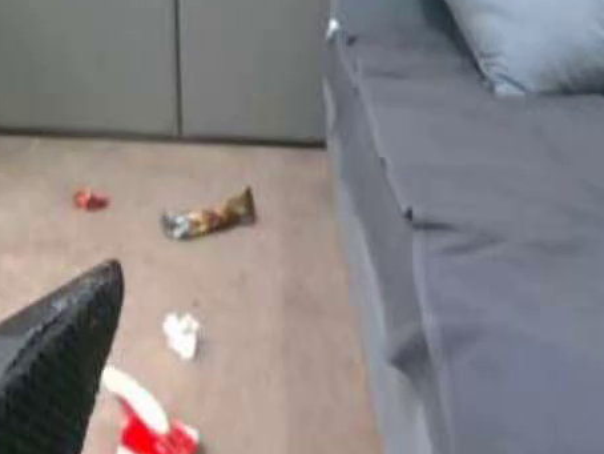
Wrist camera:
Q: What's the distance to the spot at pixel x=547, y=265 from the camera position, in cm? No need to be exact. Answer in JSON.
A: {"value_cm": 51}
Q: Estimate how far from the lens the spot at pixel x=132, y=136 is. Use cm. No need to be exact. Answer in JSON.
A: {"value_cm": 186}
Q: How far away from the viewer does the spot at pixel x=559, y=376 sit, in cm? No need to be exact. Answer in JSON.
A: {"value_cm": 39}
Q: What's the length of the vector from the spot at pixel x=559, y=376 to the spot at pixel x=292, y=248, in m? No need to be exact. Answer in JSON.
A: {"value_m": 0.94}
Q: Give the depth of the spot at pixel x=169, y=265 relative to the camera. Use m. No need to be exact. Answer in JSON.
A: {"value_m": 1.24}
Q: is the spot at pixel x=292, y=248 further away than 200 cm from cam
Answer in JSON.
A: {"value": false}
